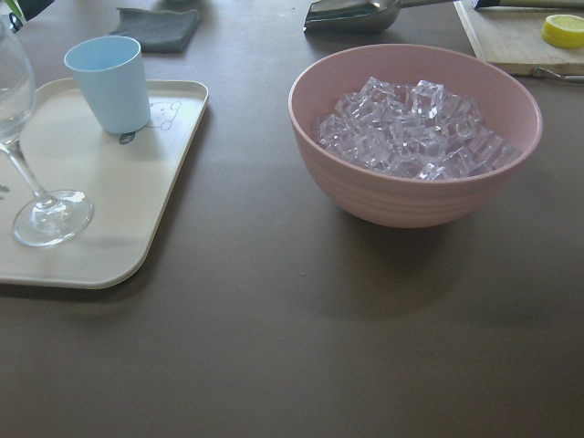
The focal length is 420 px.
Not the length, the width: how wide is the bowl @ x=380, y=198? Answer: 0.193 m
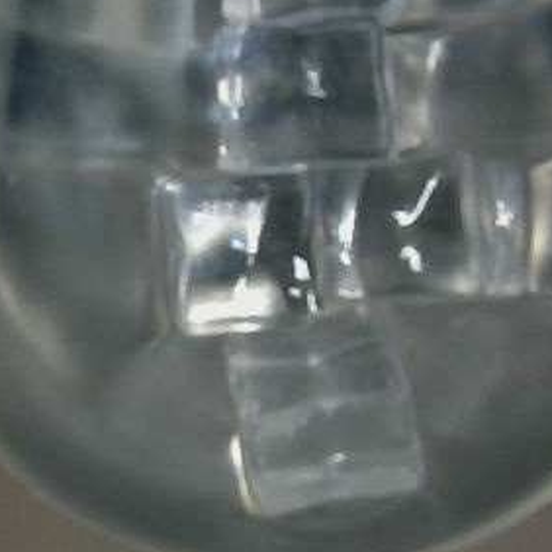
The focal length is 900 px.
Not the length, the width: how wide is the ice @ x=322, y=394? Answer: 0.020 m
